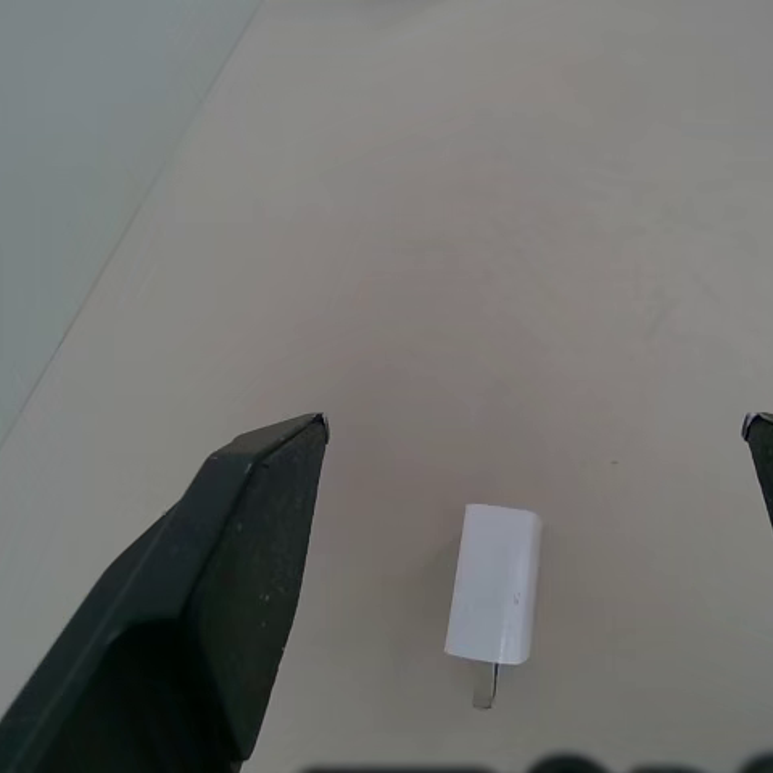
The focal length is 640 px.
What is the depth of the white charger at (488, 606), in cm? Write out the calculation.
Real size ≈ 2.6 cm
Edge pixels: (452, 602), (534, 612)
Size in pixels = √((534 − 452)² + (612 − 602)²) = 83 px
Depth = focal length × real size ÷ size in pixels = 640 × 2.6 ÷ 83 = 20.0 cm
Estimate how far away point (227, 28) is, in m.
0.341
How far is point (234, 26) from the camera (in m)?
0.340
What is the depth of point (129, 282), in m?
0.310
